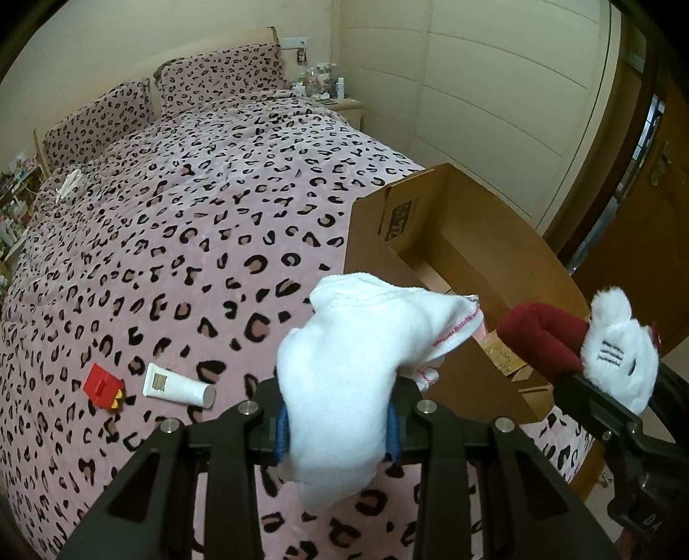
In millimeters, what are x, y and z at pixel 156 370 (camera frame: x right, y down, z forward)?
(-231, 105, 268)

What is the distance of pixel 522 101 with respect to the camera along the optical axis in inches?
23.33

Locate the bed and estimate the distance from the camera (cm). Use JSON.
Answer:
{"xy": [194, 241], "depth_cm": 41.8}

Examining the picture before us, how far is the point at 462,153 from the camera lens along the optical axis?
98.0 cm

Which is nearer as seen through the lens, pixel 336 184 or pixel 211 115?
pixel 336 184

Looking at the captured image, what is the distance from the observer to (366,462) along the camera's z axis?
0.076 meters

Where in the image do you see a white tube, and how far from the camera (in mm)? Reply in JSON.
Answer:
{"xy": [179, 384], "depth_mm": 254}

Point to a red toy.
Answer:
[103,387]

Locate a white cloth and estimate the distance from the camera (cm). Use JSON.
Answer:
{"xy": [345, 371], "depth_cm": 8.3}

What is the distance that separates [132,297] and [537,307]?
1.637 feet

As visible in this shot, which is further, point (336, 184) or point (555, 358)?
point (336, 184)

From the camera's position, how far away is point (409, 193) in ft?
0.808

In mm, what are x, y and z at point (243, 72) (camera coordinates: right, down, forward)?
(-521, -1198, 1040)

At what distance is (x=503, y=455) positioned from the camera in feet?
0.167

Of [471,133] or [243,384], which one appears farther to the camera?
[471,133]

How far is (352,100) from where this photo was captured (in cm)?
137.0

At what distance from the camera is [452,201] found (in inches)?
11.19

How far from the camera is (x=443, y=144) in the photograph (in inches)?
41.35

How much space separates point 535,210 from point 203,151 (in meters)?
1.192

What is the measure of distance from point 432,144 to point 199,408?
1363 mm

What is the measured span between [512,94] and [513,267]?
89.3 cm
